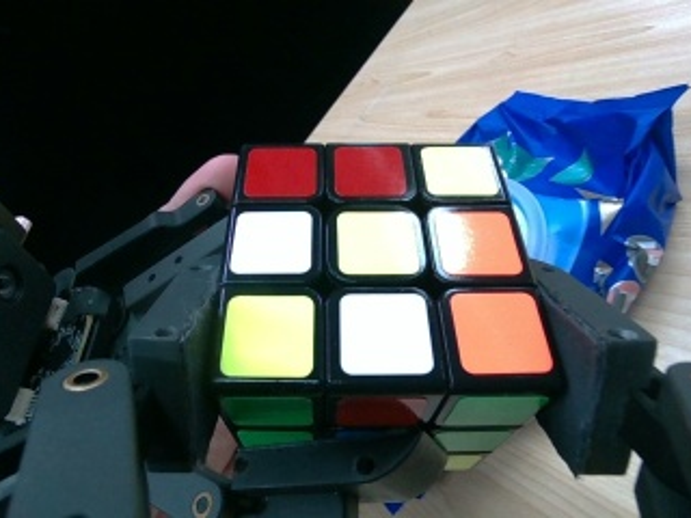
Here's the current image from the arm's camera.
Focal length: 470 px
What's the spatial distance between the cube at pixel (378, 281) and the packet at pixel (597, 182)? [inches] A rough figure will do. Format: JSON
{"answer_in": 8}
Estimate depth: point (489, 352). [inches] A rough figure will do. Format: JSON
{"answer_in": 3}
What's the camera's distance to the cube at pixel (378, 281)? [inches] A rough figure will do. Format: JSON
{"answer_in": 3}
quick q: point (469, 367) farther from cam than the packet at pixel (597, 182)? Format: JSON
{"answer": false}
Checking: how far is point (404, 484) from my camera right now? [inches] A rough figure will do. Format: JSON
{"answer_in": 4}
What's the range from the camera to point (394, 367)? [inches] A rough figure will do. Format: JSON
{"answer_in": 3}
